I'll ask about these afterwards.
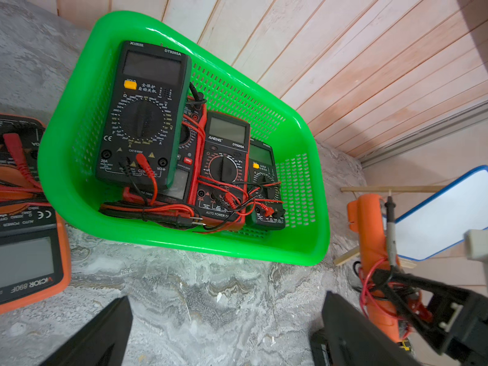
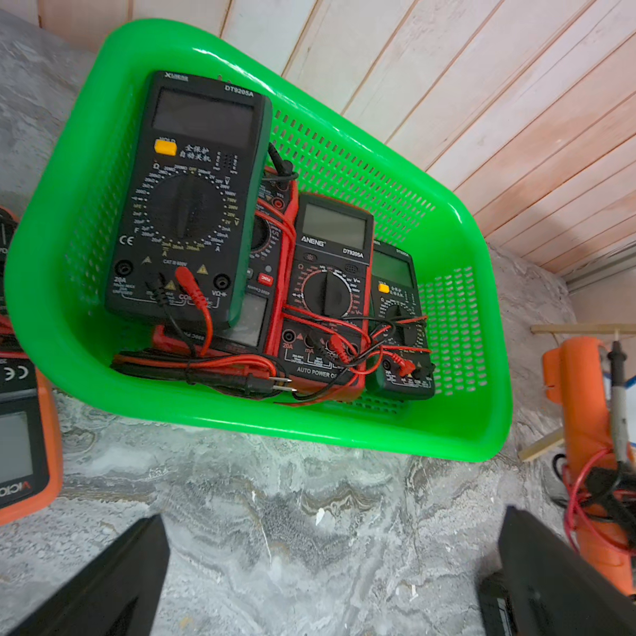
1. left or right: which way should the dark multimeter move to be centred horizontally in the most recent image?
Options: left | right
right
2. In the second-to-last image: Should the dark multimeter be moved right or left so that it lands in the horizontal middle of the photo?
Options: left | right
right
